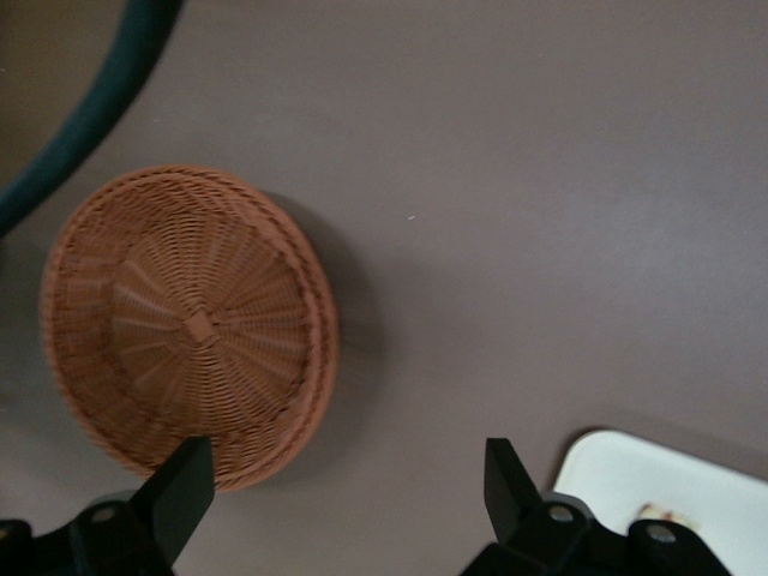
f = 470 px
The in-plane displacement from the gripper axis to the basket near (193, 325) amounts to 17.2 centimetres left and 2.5 centimetres down.
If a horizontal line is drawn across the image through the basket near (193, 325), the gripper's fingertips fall below it.
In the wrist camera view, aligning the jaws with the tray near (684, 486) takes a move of 26.0 centimetres right and 14.2 centimetres down.
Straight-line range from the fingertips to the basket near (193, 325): 33.1 centimetres.
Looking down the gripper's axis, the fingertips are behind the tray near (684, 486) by 19.8 centimetres.
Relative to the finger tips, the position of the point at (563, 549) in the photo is lower.
